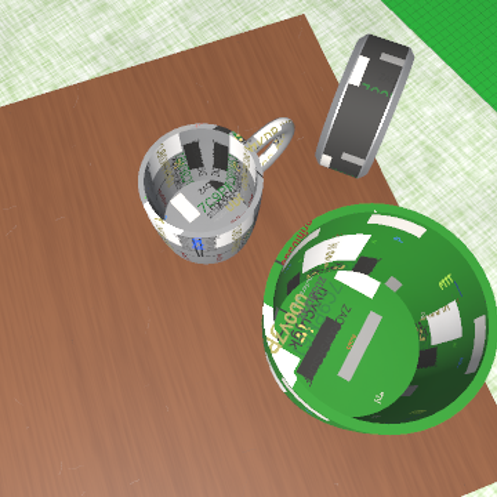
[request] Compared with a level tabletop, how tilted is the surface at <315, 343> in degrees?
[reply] 0
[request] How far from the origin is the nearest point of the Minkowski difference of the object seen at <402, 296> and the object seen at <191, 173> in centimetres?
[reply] 3.1
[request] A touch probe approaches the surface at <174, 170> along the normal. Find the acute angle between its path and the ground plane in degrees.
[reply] 4
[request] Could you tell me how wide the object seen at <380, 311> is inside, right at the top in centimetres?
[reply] 10.1
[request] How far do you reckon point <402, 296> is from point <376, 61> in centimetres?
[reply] 14.3
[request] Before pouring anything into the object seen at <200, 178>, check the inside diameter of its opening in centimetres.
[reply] 6.5
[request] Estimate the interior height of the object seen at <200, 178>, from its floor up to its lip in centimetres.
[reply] 6.2
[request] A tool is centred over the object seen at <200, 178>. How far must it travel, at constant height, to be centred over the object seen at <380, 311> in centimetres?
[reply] 12.1
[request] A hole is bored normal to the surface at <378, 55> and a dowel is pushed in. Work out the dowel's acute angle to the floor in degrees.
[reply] 78
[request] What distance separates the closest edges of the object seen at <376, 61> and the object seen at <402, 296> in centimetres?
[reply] 4.5
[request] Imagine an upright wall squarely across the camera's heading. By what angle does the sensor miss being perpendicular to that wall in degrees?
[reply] 18
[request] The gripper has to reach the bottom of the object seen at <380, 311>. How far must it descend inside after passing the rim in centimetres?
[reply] 9.0
